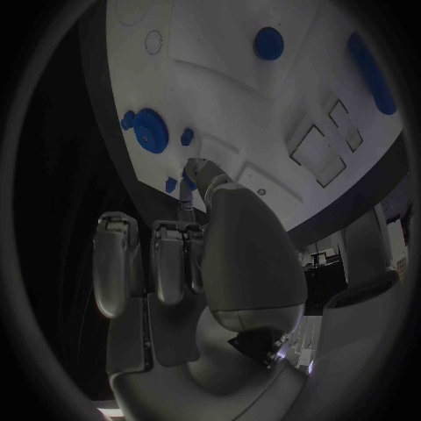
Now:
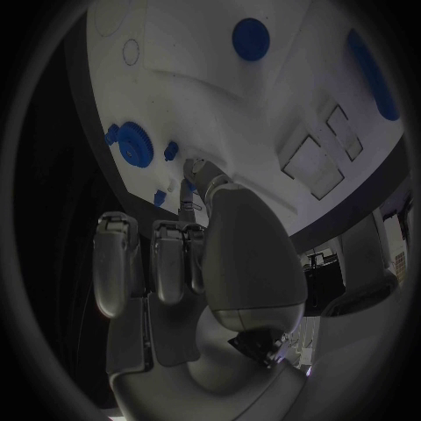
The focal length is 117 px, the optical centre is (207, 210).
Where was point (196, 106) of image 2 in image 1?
[214, 96]
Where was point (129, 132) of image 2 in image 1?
[146, 117]
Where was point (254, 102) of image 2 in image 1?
[267, 94]
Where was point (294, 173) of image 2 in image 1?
[301, 160]
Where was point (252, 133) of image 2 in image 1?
[263, 123]
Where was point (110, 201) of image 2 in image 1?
[117, 192]
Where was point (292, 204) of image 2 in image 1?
[298, 193]
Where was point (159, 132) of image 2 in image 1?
[176, 118]
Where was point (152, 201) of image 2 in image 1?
[162, 188]
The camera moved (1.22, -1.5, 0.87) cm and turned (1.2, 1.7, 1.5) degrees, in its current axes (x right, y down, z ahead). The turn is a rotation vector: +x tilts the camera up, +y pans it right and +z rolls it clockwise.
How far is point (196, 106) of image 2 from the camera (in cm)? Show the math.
In image 1: (214, 96)
Lens distortion: too large to triangulate
Depth by eye ≈ 9.9 cm
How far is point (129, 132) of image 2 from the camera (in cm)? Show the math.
In image 1: (146, 117)
Lens distortion: too large to triangulate
Depth by eye ≈ 12.2 cm
